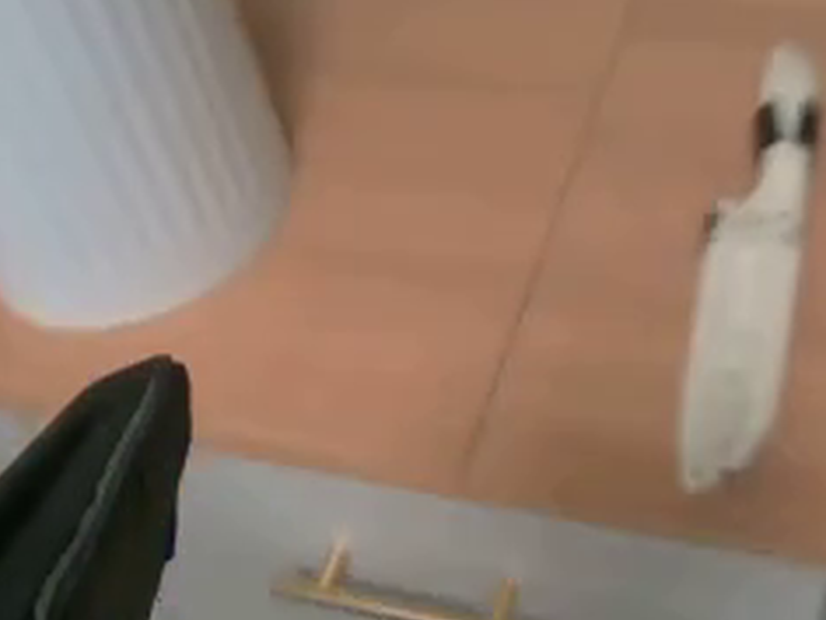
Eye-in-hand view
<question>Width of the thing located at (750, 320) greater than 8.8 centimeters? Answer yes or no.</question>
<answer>no</answer>
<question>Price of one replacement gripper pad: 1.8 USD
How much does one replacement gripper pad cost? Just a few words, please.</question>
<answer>1.8 USD</answer>
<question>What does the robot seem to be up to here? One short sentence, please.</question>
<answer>It seems to be moving over a wooden surface with a few items on it, but the exact task isn't clear.</answer>
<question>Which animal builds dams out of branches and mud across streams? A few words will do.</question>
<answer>The beaver</answer>
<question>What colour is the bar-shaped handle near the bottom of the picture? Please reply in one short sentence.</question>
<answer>The handle is gold.</answer>
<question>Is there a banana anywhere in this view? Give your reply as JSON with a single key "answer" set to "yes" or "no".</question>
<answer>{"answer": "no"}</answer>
